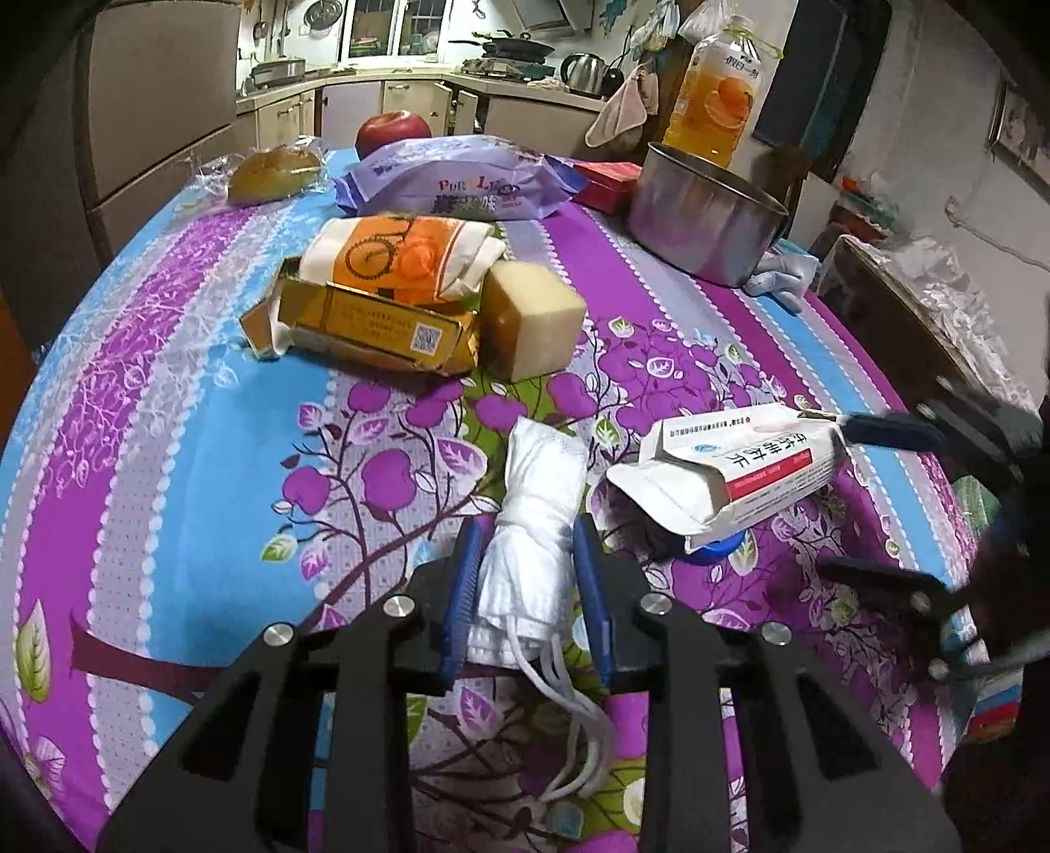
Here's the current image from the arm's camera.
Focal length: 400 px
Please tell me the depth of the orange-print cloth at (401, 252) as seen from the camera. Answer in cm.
It's about 15.8cm away.
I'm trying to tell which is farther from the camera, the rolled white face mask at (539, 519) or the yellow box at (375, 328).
The yellow box, by depth.
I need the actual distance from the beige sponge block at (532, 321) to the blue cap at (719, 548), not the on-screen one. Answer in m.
0.114m or so.
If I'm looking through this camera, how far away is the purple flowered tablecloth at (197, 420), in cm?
It's about 13.2cm away.
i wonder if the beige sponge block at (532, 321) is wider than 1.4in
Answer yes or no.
Yes.
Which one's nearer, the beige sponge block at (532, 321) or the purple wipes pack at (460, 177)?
The beige sponge block is in front.
